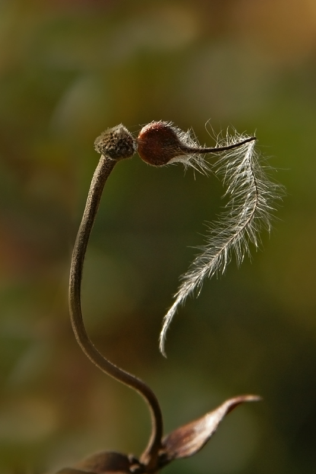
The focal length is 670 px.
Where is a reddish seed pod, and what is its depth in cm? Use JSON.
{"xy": [159, 143], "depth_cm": 7.2}
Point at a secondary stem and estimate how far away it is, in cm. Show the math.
Position in the image: (78, 316)
Edges: (102, 155), (149, 468)
Span in the image = √((149 - 102)² + (468 - 155)²) = 317 px
Real span ≈ 3.5 cm
Distance = focal length · real span / span in the image = 670 · 3.5 / 317 = 7.4 cm
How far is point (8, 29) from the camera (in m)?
0.11
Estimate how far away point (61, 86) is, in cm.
11.2
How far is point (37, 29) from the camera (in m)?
0.11
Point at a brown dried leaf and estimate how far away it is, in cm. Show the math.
Position in the image: (198, 431)
Edges: (163, 461), (254, 395)
Span in the image = √((254 - 163)² + (461 - 395)²) = 112 px
Real span ≈ 1.5 cm
Distance = focal length · real span / span in the image = 670 · 1.5 / 112 = 9.0 cm
